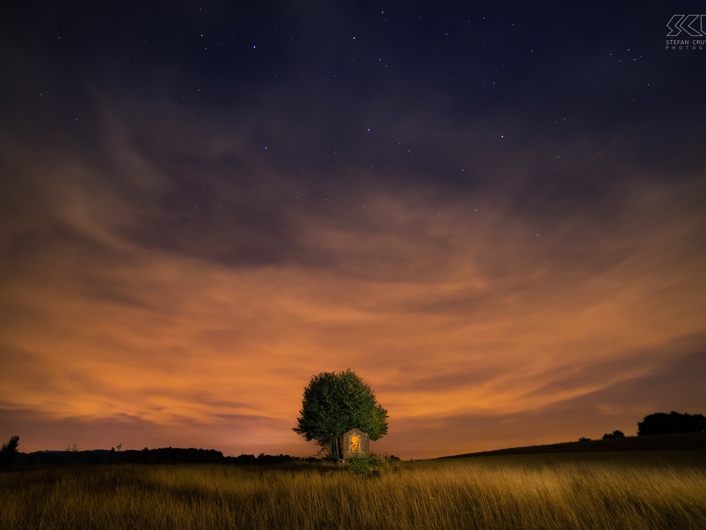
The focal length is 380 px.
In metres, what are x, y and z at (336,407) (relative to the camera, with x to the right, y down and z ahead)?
(-2.03, 17.56, 44.60)

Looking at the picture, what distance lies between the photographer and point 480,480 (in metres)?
14.4

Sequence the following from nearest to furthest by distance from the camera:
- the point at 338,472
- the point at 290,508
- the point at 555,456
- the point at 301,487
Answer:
the point at 290,508 < the point at 301,487 < the point at 338,472 < the point at 555,456

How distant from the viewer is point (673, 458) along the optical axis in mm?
29576

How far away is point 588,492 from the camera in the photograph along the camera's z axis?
12.1 m

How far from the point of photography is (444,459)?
54.3 metres

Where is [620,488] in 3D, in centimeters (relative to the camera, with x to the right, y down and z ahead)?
(885, 755, 1233)

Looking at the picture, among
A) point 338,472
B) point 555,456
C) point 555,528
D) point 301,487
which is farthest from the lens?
point 555,456

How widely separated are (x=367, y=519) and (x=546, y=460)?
3608cm

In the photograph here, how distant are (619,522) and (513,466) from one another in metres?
21.4

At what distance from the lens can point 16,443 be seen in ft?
107

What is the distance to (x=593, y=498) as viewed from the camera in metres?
11.3

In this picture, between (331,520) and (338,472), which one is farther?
(338,472)

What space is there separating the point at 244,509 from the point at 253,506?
30cm

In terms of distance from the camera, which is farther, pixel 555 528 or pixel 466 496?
pixel 466 496

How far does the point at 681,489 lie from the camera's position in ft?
38.6

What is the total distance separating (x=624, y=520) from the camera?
9.14 meters

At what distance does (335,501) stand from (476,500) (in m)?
4.42

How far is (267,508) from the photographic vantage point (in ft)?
35.5

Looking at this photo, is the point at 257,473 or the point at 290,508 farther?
the point at 257,473

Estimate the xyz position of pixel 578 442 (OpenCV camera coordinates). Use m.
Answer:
(36.98, 29.90, 61.18)

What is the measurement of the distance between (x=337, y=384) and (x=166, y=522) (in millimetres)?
38433

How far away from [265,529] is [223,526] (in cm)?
123
